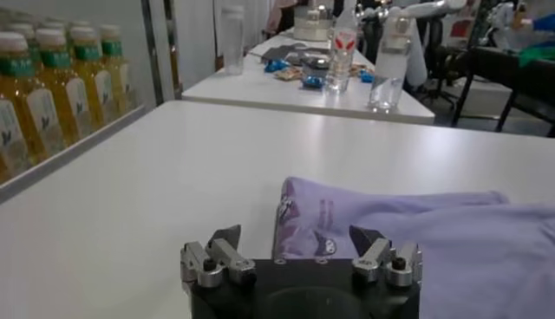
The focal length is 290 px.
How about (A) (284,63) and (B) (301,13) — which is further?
(B) (301,13)

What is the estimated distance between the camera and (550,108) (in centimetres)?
225.5

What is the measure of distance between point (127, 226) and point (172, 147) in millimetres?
177

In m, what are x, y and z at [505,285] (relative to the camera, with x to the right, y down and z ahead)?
(0.187, 0.100, 0.233)

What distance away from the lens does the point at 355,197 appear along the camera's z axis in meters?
0.319

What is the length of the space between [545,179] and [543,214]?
0.131 metres

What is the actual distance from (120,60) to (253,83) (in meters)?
0.334

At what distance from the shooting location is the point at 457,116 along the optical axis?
2.932 metres

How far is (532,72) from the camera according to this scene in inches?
78.76

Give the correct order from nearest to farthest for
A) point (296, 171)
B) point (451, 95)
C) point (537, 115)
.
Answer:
point (296, 171) → point (537, 115) → point (451, 95)

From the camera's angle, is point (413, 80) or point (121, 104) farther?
point (413, 80)

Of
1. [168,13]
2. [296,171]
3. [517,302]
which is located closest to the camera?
[517,302]

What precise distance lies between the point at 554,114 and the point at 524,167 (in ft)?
8.009

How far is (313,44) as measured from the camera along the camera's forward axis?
5.914 feet

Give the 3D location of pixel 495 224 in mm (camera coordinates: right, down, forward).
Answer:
(225, 62, 292)

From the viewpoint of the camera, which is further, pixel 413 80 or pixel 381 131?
pixel 413 80

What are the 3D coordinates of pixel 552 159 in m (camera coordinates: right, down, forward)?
(0.452, -0.007, 0.466)

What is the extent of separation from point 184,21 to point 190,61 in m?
0.318

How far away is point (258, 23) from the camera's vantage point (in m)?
4.480

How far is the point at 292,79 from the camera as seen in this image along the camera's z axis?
0.867 metres

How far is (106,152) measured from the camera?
407 millimetres

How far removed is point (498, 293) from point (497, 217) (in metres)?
0.106

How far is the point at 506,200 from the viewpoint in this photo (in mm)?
346
